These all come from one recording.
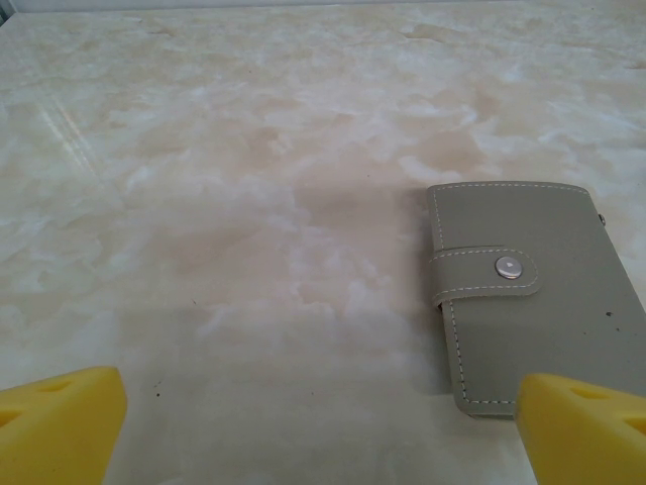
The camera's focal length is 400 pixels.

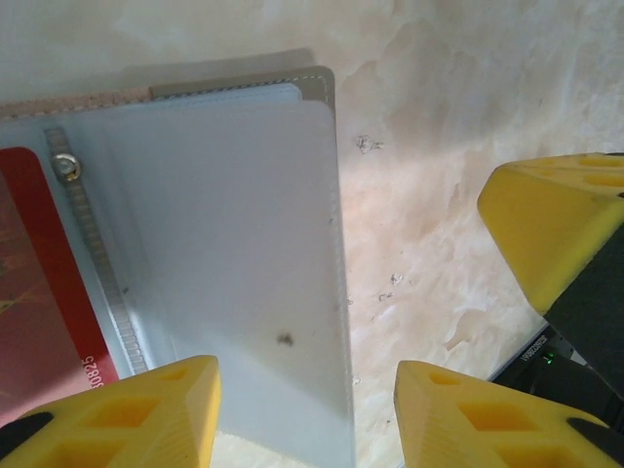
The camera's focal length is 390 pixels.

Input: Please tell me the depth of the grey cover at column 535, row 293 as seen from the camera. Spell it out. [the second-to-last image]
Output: one hundred fifty-one millimetres
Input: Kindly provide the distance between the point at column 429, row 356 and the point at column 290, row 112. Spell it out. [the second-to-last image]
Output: one hundred seventy-four millimetres
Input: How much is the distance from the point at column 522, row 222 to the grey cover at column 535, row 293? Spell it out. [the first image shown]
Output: thirty-five millimetres
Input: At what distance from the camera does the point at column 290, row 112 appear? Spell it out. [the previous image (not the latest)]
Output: two hundred fifty-six millimetres
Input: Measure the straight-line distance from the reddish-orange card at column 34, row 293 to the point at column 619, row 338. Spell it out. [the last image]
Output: one hundred thirty-seven millimetres
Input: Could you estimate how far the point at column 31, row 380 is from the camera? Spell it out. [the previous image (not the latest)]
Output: one hundred fifty-five millimetres
